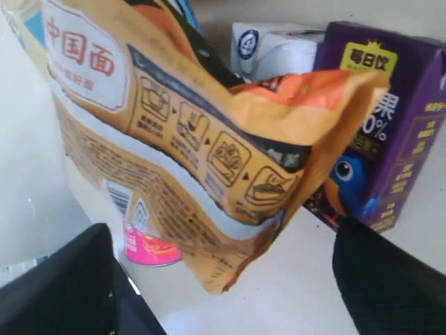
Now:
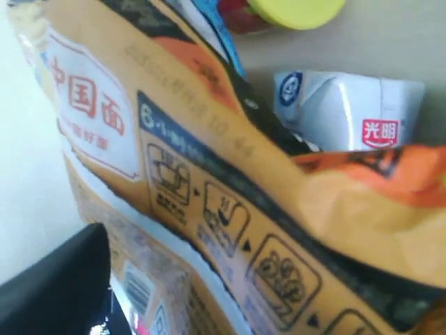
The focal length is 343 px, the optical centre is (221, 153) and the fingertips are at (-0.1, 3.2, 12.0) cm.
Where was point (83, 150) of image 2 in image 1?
[73, 90]
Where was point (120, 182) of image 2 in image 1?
[104, 113]
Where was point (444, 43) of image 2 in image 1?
out of view
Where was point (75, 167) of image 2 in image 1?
[64, 104]
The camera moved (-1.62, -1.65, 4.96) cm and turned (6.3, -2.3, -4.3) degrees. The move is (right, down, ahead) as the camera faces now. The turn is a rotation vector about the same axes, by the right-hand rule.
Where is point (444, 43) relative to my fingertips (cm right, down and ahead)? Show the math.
Match in image 1: out of view, so can't triangulate
Depth ≈ 13.1 cm
Right of the camera ≈ 8.4 cm
Down from the camera ≈ -4.1 cm
From the fingertips = (right, down, depth) - fingertips = (8.4, -4.1, 13.1) - (-0.1, 3.2, 12.0) = (8.5, -7.3, 1.1) cm
Between the fingers? no
